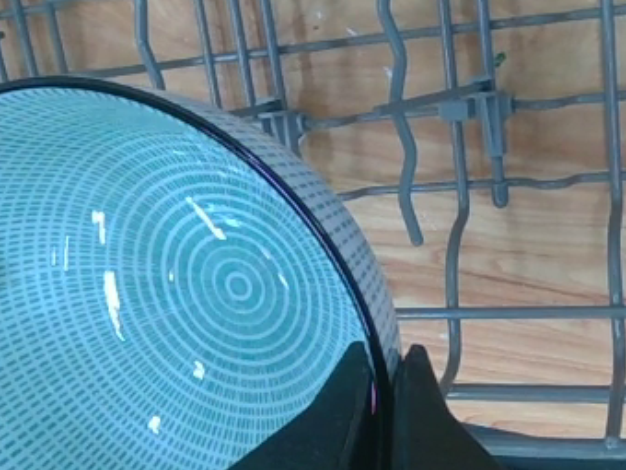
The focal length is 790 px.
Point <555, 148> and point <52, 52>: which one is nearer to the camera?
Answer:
point <555, 148>
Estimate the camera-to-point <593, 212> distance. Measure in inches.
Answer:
11.5
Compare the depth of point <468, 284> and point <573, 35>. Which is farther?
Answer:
point <468, 284>
